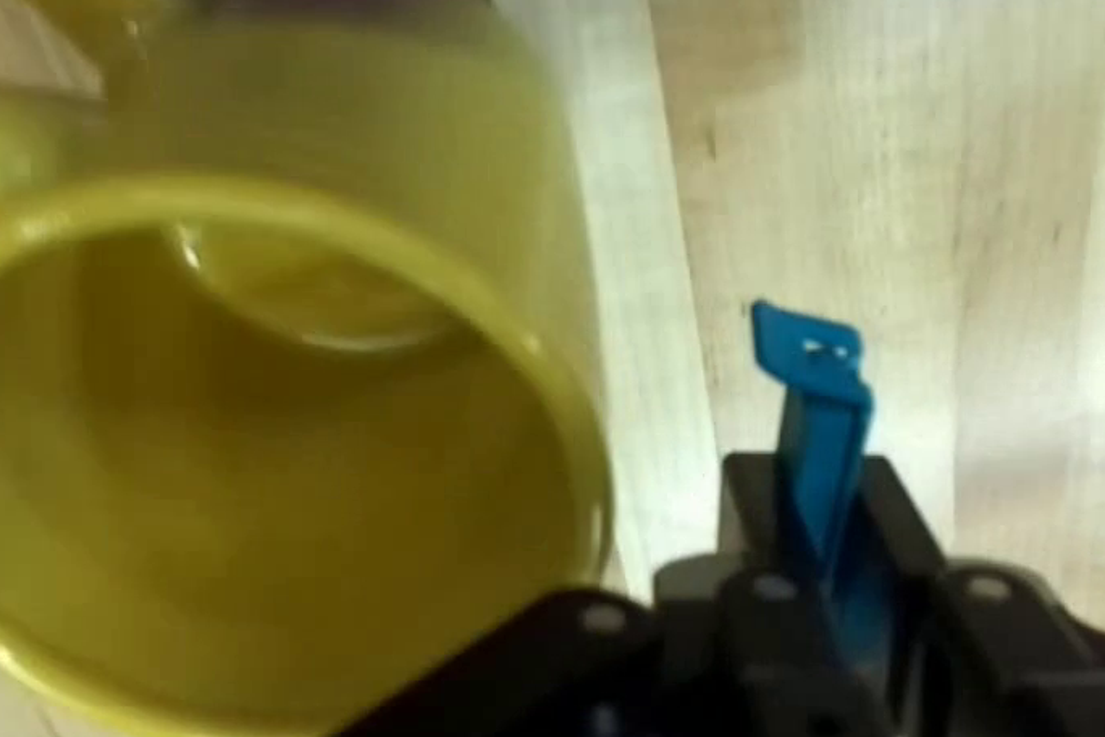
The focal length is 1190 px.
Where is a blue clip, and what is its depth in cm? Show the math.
Pixel: (811, 349)
Opposite edges: (779, 443), (868, 427)
Span in pixels = √((868 − 779)² + (443 − 427)²) = 90 px
True span ≈ 1.2 cm
Depth = focal length × true span ÷ span in pixels = 1190 × 1.2 ÷ 90 = 15.9 cm
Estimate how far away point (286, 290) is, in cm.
22.4
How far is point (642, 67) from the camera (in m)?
0.213
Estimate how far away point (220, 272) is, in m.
0.222
